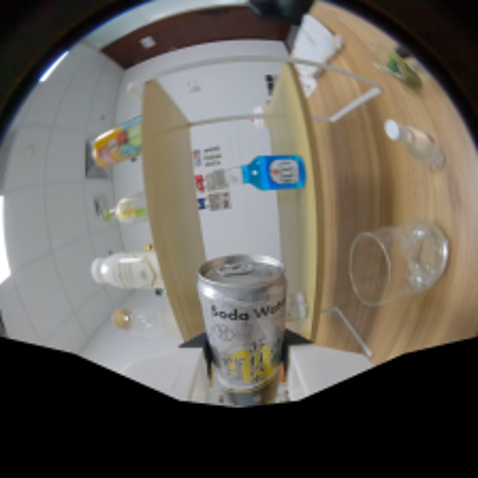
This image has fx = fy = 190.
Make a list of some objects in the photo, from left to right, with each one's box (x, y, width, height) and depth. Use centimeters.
white bottle: [92, 250, 72, 40]; 21.1 cm
colorful yellow can: [92, 117, 49, 52]; 17.0 cm
clear bottle with cork: [102, 192, 47, 32]; 19.6 cm
small white-capped bottle: [111, 307, 51, 30]; 23.9 cm
blue bottle: [241, 156, 64, 34]; 18.3 cm

